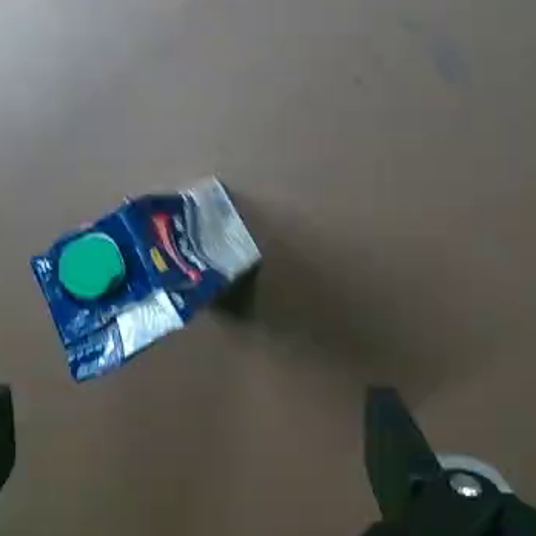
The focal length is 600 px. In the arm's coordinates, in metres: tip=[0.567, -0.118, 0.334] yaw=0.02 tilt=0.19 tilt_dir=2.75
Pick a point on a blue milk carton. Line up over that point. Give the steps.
Blue milk carton: at (140, 274)
Going straight down, the gripper lands at: (288, 234)
Error right in the image: about -0.062 m
Error up in the image: about 0.002 m
Image right, in the arm's axes = (cos(yaw), sin(yaw)) = (cos(0.02), sin(0.02)) = (1.000, 0.020)
Image up, in the arm's axes = (-sin(yaw), cos(yaw)) = (-0.020, 1.000)
Move = error right * image right + error up * image up = -0.062 * (1.000, 0.020) + 0.002 * (-0.020, 1.000) = (-0.062, 0.001) m
Target = tip + move = (0.567, -0.118) + (-0.062, 0.001) = (0.505, -0.117) m
Length of the move = sqrt((-0.062)^2 + 0.001^2) = 0.062 m
Lined up before moving (within 0.02 m)? 0.062 >= 0.02, so no
